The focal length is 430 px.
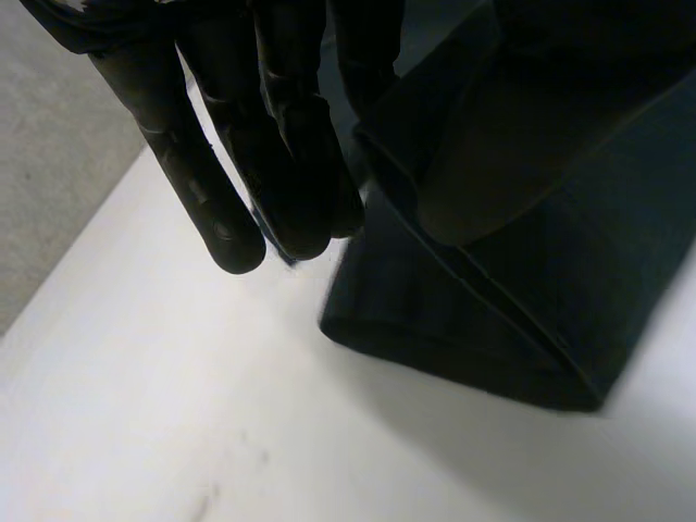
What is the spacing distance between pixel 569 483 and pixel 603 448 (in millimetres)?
19

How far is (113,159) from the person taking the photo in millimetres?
674

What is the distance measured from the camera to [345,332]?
243 millimetres

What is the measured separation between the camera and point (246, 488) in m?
0.24

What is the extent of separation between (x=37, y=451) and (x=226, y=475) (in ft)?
0.89

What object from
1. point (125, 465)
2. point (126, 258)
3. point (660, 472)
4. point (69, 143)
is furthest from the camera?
point (69, 143)

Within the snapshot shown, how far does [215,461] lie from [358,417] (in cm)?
10.4

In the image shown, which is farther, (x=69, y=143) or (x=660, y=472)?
(x=69, y=143)

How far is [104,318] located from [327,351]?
0.32 metres

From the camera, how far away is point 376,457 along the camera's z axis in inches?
7.94

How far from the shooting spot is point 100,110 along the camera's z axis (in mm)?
645

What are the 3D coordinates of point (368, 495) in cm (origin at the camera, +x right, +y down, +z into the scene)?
(0.9, 10.7, 19.7)

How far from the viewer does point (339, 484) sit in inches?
8.09

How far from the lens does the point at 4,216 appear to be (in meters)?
0.60

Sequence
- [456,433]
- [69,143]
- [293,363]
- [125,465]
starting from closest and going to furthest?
1. [456,433]
2. [293,363]
3. [125,465]
4. [69,143]

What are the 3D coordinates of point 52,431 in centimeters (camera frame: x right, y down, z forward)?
(-27.9, 15.7, 39.8)

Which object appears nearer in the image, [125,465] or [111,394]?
[125,465]

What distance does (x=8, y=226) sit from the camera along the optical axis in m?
0.61

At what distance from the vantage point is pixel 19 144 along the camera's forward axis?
1.945 ft

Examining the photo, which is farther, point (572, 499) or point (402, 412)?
point (402, 412)

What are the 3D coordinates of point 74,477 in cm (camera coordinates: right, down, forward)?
(-22.0, 17.1, 33.9)

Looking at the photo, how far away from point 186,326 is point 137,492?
0.12 m

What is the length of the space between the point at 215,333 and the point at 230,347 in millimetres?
26
